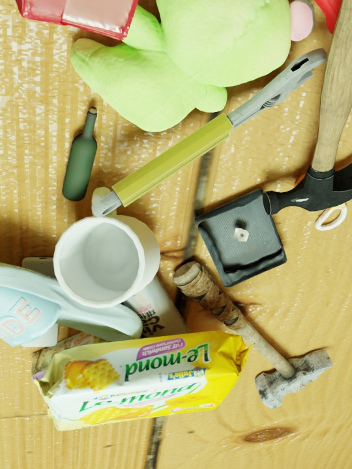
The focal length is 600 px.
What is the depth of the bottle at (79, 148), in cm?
60.5
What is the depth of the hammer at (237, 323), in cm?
83.4
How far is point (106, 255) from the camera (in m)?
0.587
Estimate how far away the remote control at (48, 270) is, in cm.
72.5
